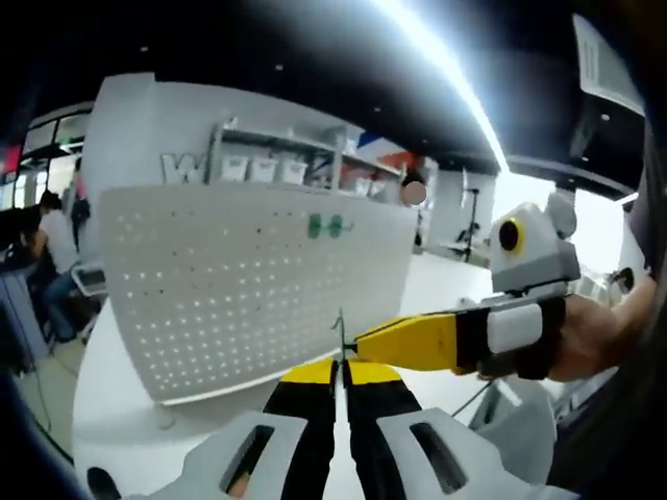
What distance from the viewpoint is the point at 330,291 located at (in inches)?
17.91

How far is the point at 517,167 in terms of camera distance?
345.9 centimetres

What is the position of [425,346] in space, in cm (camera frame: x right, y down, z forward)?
(4.0, 4.1, 8.7)

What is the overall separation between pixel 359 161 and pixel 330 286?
303.4 centimetres

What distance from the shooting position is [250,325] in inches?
13.58

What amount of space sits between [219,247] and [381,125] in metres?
3.90

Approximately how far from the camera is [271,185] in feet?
7.30

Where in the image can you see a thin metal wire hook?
(340, 324)

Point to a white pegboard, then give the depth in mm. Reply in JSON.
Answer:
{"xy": [240, 292], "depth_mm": 320}

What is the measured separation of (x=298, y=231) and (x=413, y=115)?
11.654 feet

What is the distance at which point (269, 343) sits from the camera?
0.38 meters

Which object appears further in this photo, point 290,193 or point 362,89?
point 362,89

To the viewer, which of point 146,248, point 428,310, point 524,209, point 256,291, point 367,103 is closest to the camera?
point 524,209

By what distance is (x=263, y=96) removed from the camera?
2.30 m

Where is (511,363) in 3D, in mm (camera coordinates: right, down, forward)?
(100, 62, 85)

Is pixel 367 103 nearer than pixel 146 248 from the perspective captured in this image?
No

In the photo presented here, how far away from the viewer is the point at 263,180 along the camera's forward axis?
2.14 meters

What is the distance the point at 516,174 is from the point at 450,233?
7.464 ft

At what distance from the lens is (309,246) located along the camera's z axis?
15.28 inches
